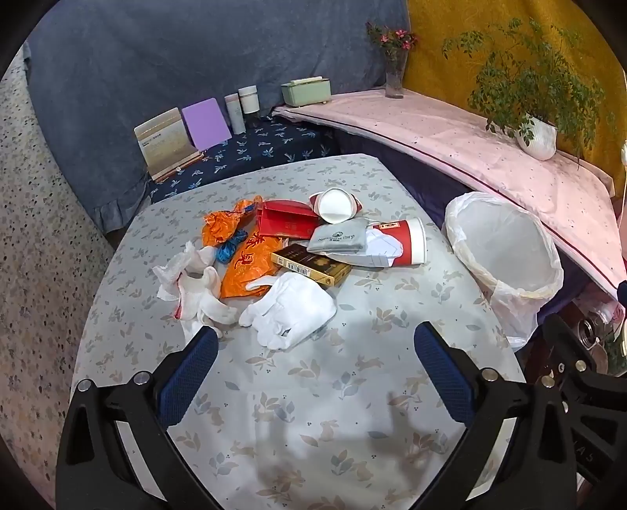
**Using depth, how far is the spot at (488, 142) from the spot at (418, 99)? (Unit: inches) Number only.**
22.9

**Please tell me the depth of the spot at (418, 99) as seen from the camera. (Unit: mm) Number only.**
940

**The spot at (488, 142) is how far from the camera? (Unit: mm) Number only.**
544

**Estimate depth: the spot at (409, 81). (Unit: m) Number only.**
0.985

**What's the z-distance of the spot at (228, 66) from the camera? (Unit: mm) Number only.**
736

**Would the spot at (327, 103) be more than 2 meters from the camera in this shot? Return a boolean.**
false

